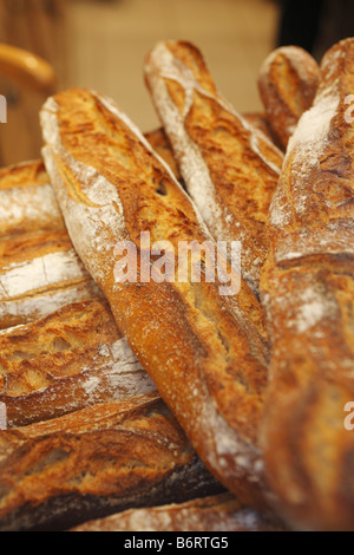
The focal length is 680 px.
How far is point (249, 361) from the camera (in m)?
0.46
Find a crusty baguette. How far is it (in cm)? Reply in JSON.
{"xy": [162, 313], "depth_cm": 49.7}
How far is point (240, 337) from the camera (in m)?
0.48
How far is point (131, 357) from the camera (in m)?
0.52
